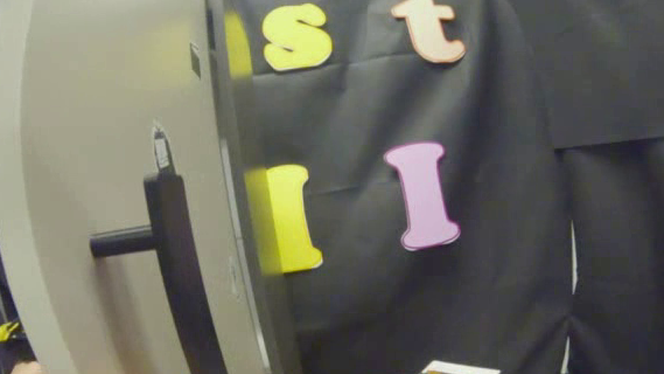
The distance between the lens and the point at (317,304) is 946 mm.
The distance between the lens and the point at (531,234) is 975 mm.
The distance between the lens and the point at (347,112) is 966 mm.
